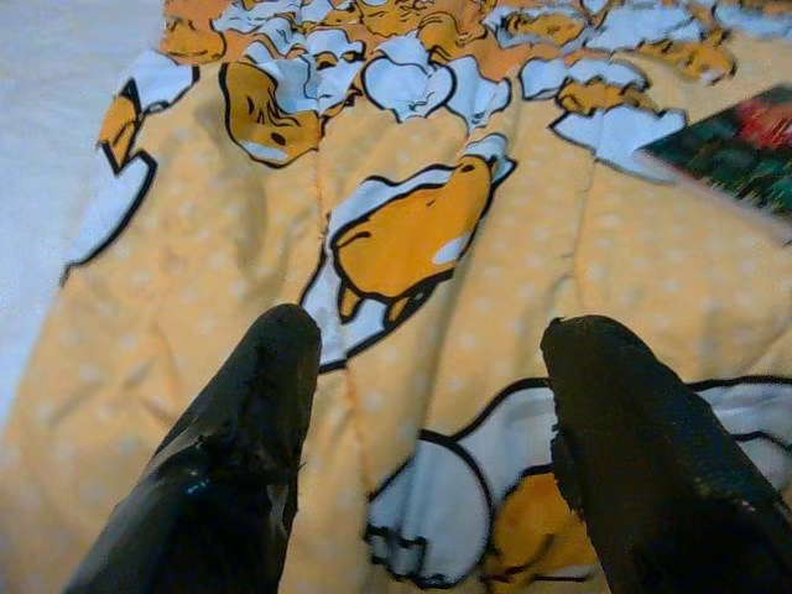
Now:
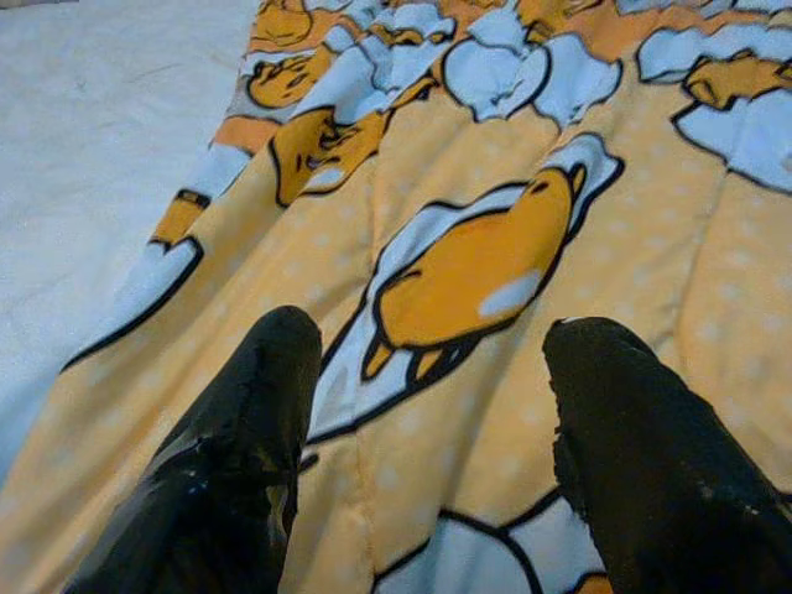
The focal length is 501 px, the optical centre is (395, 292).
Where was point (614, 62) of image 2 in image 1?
[502, 81]
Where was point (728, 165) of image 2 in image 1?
[595, 155]
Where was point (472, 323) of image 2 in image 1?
[426, 274]
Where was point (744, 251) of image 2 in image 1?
[613, 215]
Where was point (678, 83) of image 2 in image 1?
[552, 98]
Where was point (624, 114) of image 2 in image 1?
[516, 119]
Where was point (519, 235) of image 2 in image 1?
[450, 205]
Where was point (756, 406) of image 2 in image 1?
[632, 320]
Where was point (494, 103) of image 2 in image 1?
[411, 108]
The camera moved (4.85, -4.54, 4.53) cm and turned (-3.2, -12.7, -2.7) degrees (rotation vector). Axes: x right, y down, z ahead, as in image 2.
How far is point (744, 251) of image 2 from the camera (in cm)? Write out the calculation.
Same point in image 1: (613, 215)
Lens distortion: small
Without the rotation = (613, 215) rotated by (3.2, 12.7, 2.7) degrees = (770, 188)
Shift in y = 188 - 251 = -63 px
Pixels from centre = 188 - 292 = -104 px
Depth = (focal length * move down - pixels from centre * move ahead) / shift = (501 * (-4.54) - (-104) * 4.53) / (-63) = (-2274.54 - (-471.12)) / (-63) = -1803.42 / (-63) = 28.6 cm
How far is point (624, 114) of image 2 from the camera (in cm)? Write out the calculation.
Same point in image 1: (516, 119)
Lens distortion: small
Without the rotation = (516, 119) rotated by (3.2, 12.7, 2.7) degrees = (657, 80)
Shift in y = 80 - 114 = -34 px
Pixels from centre = 80 - 292 = -212 px
Depth = (focal length * move down - pixels from centre * move ahead) / shift = (501 * (-4.54) - (-212) * 4.53) / (-34) = (-2274.54 - (-960.36)) / (-34) = -1314.18 / (-34) = 38.7 cm
